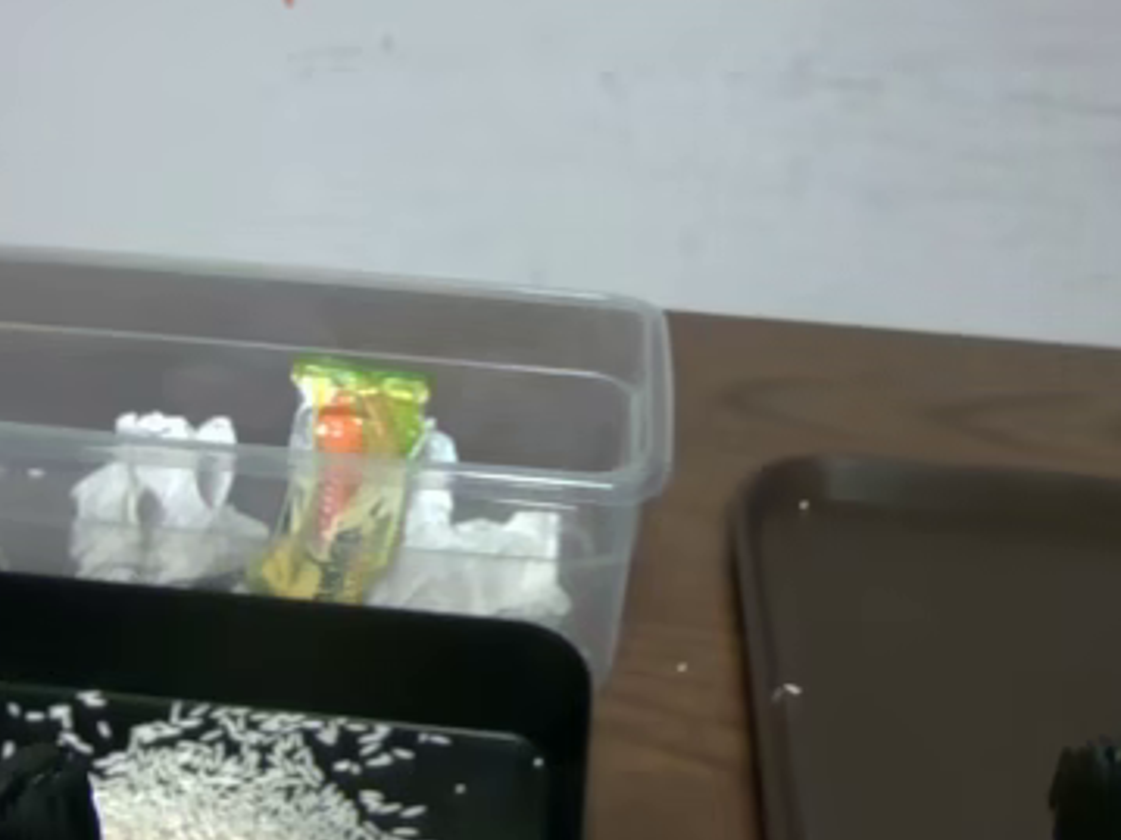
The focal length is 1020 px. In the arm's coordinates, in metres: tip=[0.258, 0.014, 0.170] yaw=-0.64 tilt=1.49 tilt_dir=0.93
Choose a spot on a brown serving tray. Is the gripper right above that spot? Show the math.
Brown serving tray: at (994, 616)
Going straight down, the gripper lands: below the picture
Offset right in the picture ≈ 0.181 m
Offset up in the picture ≈ 0.241 m
Picture right, in the arm's axes = (cos(yaw), sin(yaw)) = (cos(-0.64), sin(-0.64)) = (0.802, -0.597)
Picture up, in the arm's axes = (-sin(yaw), cos(yaw)) = (0.597, 0.802)
Move = offset right × picture right + offset up × picture up = 0.181 × (0.802, -0.597) + 0.241 × (0.597, 0.802) = (0.289, 0.085) m
Goal = tip + move = (0.258, 0.014) + (0.289, 0.085) = (0.547, 0.099) m
Distance to move = √(0.289² + 0.085²) = 0.301 m
Lined up (within 0.02 m)? 0.301 ≥ 0.02, so no
